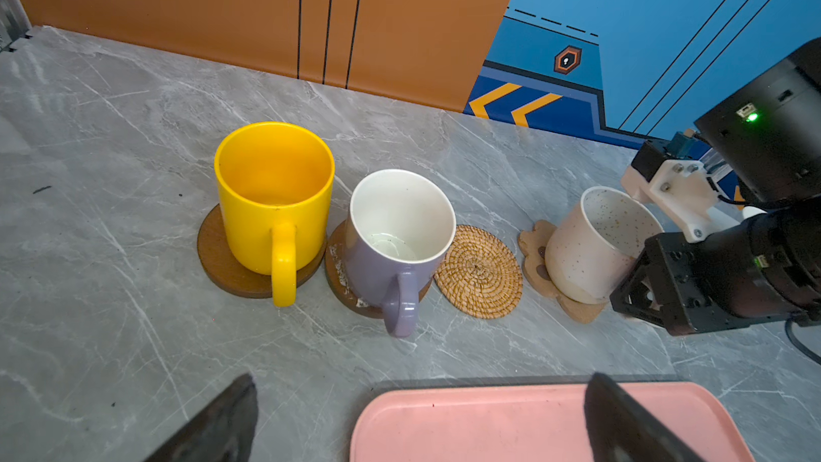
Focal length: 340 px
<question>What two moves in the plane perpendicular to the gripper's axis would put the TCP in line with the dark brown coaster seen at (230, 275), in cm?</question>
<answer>15.8 centimeters left, 9.3 centimeters down</answer>
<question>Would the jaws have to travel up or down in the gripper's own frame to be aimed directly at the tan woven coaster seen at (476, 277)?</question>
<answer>Down</answer>
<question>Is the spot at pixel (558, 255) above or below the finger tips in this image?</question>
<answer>Above</answer>
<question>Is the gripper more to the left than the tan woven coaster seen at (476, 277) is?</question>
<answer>Yes</answer>
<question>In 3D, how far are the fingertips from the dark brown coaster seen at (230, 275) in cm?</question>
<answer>25.0 centimeters</answer>
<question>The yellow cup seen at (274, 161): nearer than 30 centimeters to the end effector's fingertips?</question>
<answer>Yes</answer>
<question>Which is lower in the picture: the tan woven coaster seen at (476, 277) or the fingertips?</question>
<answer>The fingertips</answer>
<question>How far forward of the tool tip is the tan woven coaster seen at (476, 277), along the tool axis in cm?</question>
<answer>23.2 centimeters</answer>
